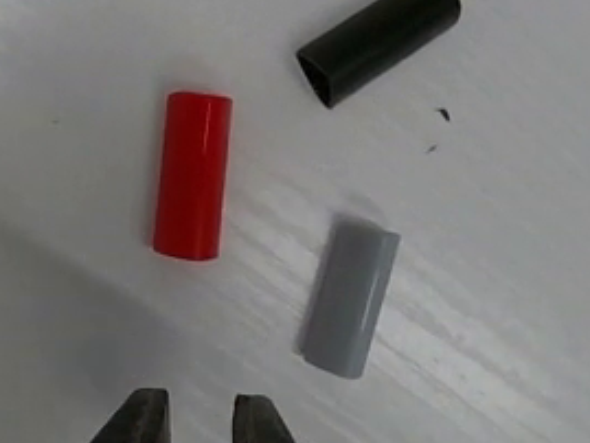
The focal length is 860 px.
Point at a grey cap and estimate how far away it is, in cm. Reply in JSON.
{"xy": [358, 259], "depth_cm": 17.0}
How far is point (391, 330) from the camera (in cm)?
18.1
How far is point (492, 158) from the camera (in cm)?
17.7
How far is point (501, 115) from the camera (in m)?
0.17
